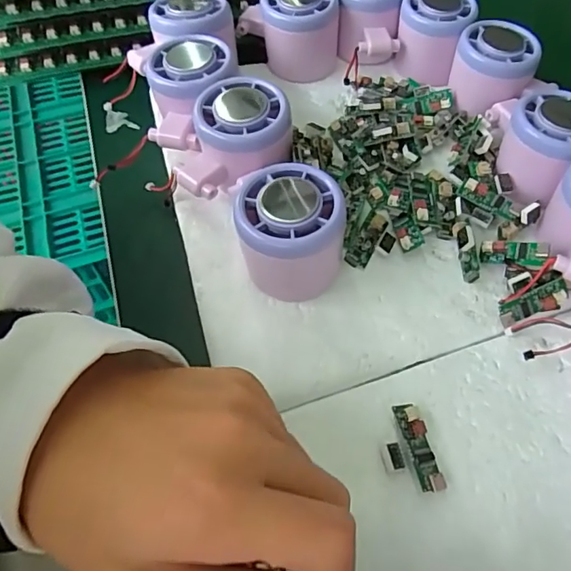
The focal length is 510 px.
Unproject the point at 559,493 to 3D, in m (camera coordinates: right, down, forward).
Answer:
(0.125, 0.094, 0.230)

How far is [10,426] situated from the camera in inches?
8.10

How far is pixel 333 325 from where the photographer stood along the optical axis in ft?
0.914

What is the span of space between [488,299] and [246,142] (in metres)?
0.163

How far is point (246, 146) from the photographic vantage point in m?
0.286

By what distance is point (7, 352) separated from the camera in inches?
8.44

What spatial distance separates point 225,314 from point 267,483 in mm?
127

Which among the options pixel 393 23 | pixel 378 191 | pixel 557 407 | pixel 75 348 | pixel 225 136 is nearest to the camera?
pixel 75 348

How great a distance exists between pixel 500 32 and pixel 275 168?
0.199m

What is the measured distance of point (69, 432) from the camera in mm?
193

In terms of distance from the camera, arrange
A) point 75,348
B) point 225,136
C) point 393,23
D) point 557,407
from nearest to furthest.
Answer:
point 75,348 → point 557,407 → point 225,136 → point 393,23

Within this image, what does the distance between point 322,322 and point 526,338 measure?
11.2cm

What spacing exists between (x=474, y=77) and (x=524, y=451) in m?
0.233

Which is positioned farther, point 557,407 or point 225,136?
point 225,136

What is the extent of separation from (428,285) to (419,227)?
0.035 meters

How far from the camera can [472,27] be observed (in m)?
0.324

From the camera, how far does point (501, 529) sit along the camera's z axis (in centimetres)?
22.5

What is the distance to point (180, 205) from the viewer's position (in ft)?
1.093

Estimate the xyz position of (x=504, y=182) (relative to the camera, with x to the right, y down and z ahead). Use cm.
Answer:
(13.7, -6.5, 30.0)

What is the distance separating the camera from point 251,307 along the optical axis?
0.958 ft

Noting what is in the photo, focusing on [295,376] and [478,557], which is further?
[295,376]

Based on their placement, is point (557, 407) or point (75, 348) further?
point (557, 407)

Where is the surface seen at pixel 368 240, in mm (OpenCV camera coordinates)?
(50, -27, 297)
